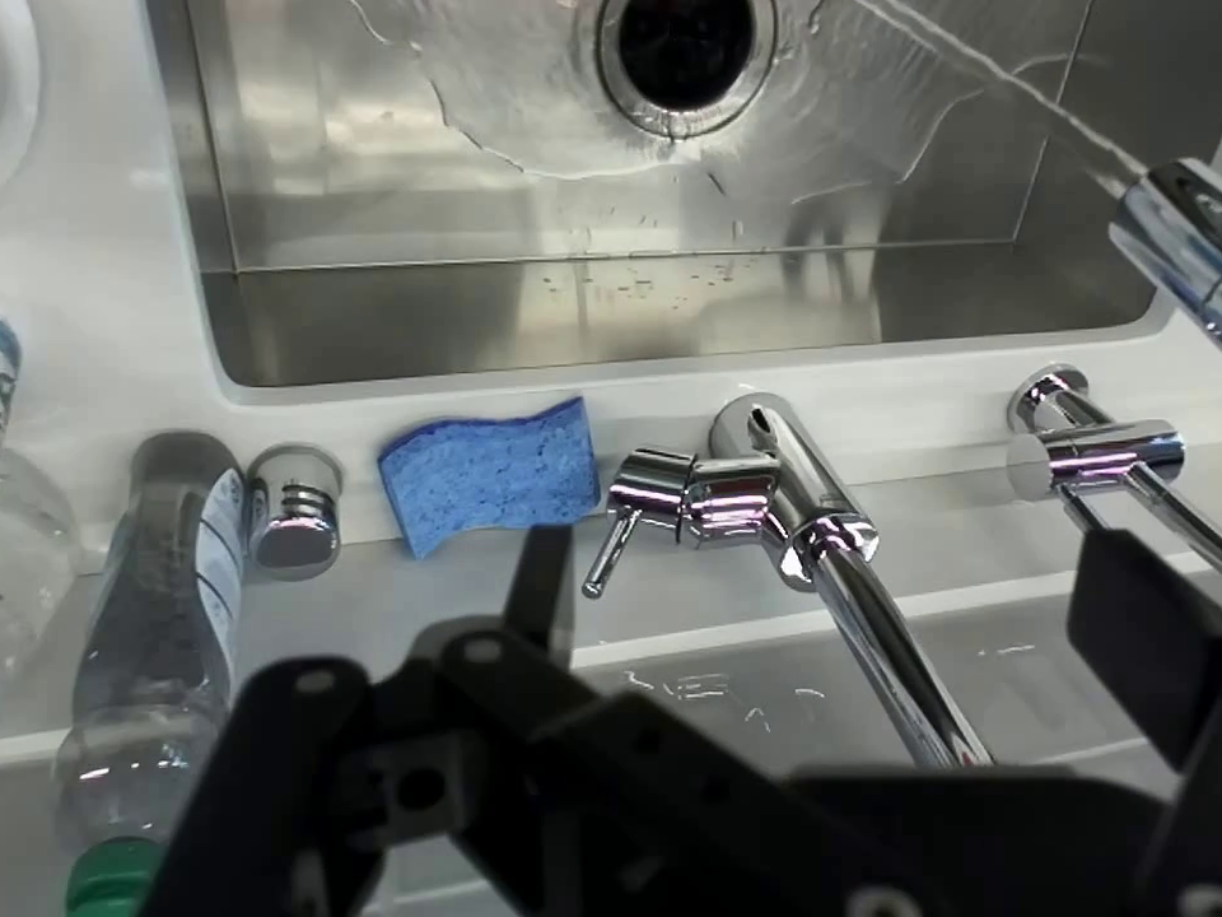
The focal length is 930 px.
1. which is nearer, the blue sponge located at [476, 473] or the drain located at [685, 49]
blue sponge
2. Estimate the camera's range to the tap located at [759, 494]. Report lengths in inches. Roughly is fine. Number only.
18
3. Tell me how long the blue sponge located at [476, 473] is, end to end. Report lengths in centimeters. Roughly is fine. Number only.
11
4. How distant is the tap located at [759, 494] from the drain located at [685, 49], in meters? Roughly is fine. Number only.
0.30
